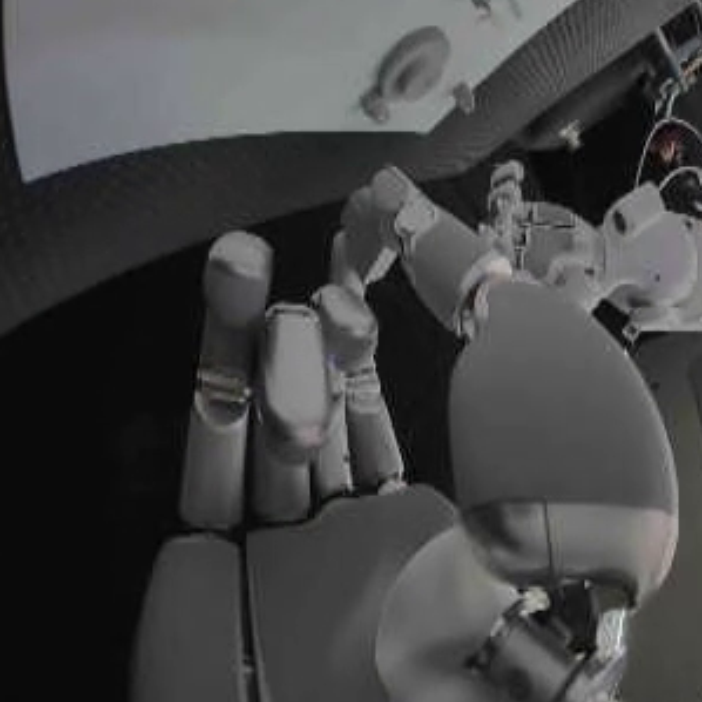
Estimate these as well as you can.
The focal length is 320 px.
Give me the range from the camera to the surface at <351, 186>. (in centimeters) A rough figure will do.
about 41 cm
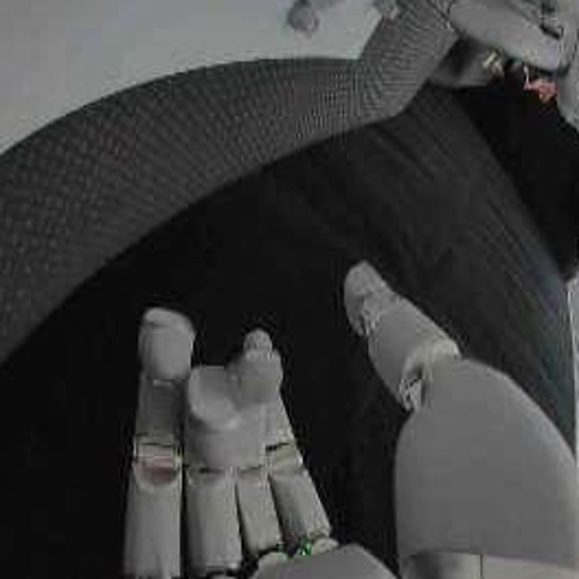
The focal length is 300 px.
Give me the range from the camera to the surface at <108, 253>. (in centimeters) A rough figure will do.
about 26 cm
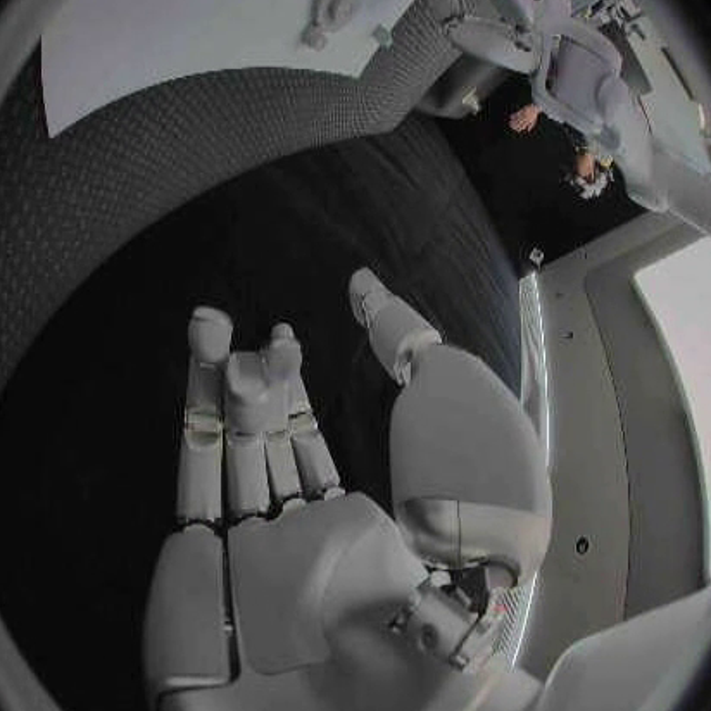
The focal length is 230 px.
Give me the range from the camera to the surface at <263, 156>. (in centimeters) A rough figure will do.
about 29 cm
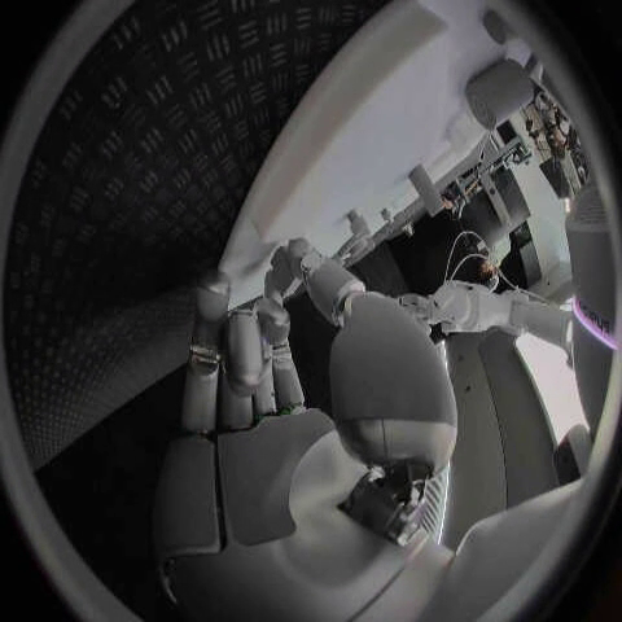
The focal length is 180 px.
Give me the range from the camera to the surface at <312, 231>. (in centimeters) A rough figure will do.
about 11 cm
